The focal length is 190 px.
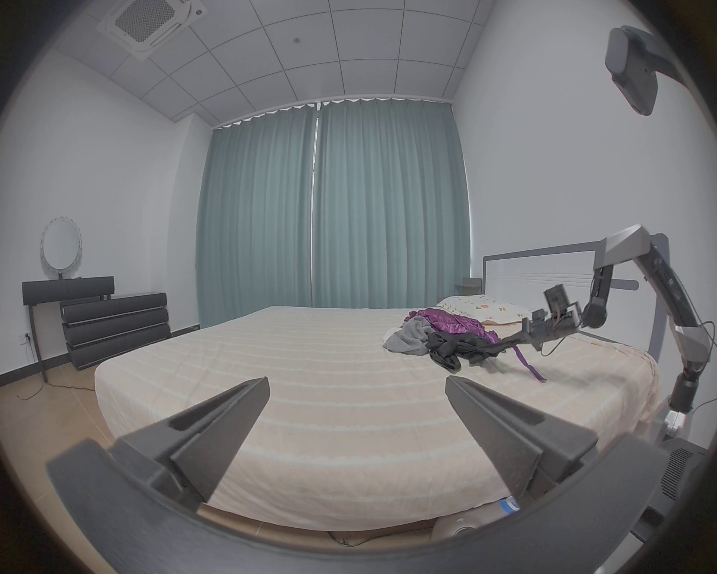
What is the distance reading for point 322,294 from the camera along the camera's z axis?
2002 mm

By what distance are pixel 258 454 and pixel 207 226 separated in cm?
271.9

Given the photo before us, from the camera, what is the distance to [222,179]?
198.9 cm

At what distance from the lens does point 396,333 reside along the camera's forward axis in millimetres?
766

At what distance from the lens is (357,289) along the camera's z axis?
1.980m

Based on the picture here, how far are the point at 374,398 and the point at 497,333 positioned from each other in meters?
0.760

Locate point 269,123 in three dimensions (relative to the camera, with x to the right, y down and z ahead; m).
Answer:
(-1.145, -2.117, 1.908)

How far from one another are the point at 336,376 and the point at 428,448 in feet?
1.080

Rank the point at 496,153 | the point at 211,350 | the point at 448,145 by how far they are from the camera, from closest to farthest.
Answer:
1. the point at 211,350
2. the point at 496,153
3. the point at 448,145

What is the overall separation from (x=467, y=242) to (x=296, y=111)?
2626mm

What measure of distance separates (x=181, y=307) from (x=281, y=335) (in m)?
2.062

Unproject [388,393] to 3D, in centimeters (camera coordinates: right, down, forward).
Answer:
(7.6, 26.6, 44.6)

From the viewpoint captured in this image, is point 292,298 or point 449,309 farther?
point 292,298

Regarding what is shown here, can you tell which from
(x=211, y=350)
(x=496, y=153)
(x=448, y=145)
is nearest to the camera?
(x=211, y=350)

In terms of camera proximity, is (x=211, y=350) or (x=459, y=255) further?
(x=459, y=255)

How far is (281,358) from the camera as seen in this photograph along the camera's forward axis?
63.4cm

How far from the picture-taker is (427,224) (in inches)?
74.67

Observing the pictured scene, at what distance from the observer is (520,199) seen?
41.50 inches

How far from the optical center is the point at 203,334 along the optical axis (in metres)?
0.811

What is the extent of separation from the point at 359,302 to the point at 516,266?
1.430m

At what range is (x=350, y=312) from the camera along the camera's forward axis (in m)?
1.507

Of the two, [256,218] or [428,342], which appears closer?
[428,342]

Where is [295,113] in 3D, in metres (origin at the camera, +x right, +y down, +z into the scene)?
(-0.796, -2.210, 1.879)
